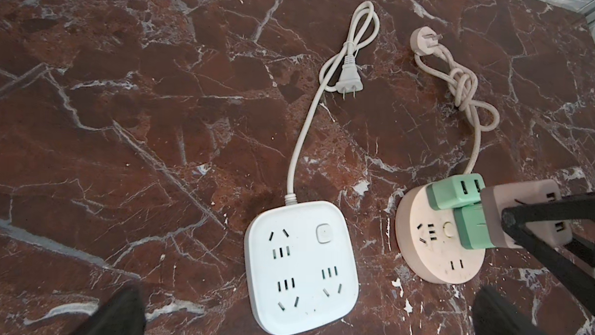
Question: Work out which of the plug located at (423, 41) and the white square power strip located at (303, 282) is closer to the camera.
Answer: The white square power strip

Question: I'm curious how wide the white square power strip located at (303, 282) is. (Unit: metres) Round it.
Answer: 0.10 metres

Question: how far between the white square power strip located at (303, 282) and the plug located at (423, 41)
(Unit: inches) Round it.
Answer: 13 inches

